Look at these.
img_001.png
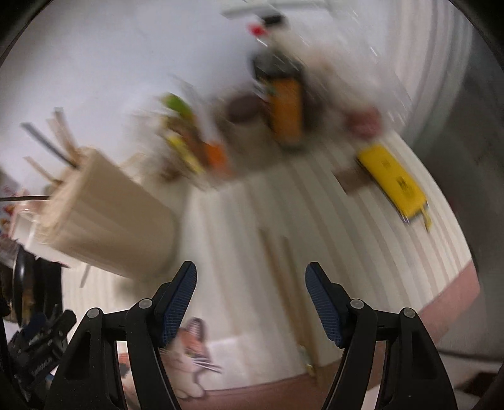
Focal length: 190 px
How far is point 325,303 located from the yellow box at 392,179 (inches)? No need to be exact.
10
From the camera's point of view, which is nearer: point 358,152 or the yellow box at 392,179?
yellow box at 392,179
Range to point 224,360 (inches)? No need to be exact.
8
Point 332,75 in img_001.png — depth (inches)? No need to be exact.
7
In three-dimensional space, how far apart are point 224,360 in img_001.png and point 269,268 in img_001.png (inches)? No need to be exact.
5
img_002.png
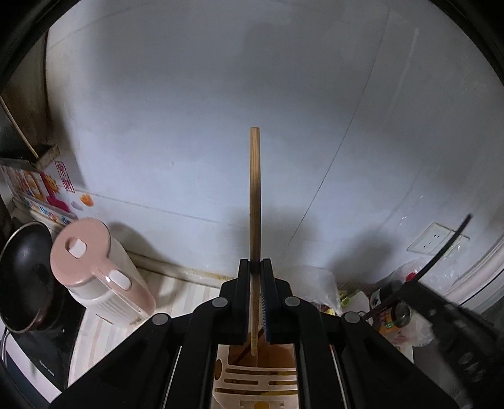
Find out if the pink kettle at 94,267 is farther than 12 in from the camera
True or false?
false
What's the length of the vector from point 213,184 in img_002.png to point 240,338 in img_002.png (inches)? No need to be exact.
7
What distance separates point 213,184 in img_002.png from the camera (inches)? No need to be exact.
9
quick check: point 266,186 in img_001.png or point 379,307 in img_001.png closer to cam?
point 379,307 in img_001.png
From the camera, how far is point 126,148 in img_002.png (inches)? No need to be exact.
8
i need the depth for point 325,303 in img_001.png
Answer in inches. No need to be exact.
3
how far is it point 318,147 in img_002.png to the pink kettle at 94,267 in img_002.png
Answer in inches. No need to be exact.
12
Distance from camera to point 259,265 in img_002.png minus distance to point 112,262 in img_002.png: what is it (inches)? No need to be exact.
-3
